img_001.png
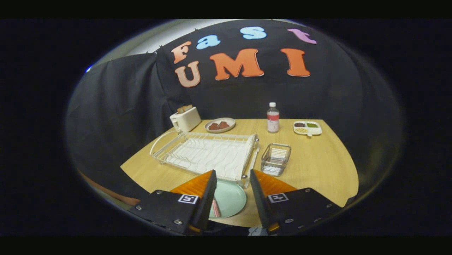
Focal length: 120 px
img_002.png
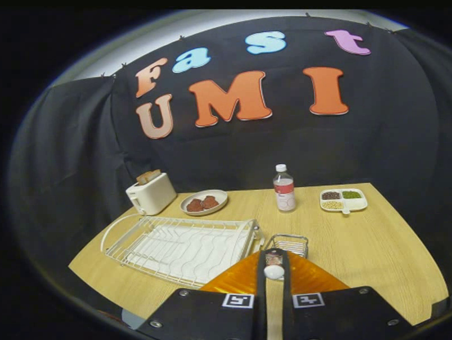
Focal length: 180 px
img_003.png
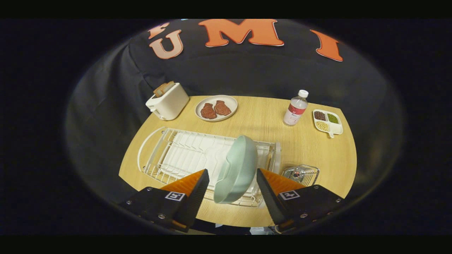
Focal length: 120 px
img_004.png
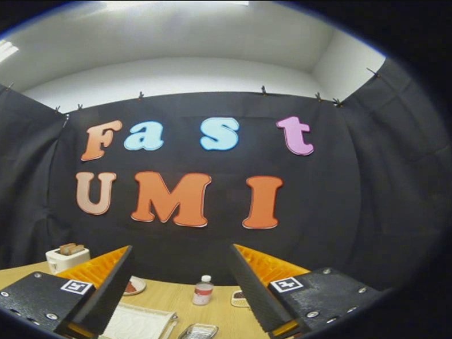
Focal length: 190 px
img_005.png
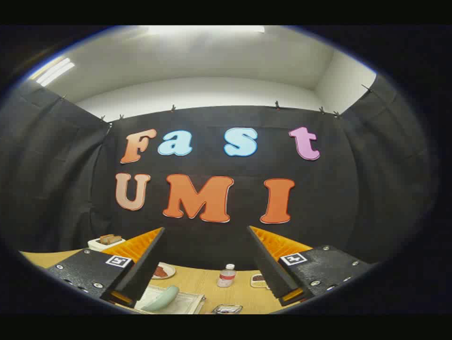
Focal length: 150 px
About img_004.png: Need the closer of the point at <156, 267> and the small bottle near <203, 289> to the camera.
The small bottle near <203, 289>
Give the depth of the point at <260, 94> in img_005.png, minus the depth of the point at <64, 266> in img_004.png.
831 mm
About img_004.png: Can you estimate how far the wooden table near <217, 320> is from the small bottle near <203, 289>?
About 160 mm
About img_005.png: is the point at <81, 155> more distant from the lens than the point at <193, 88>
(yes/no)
No
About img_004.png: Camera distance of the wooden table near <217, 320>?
About 467 mm
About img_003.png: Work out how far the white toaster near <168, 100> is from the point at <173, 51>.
About 310 mm
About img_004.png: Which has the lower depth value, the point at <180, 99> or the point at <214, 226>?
The point at <214, 226>
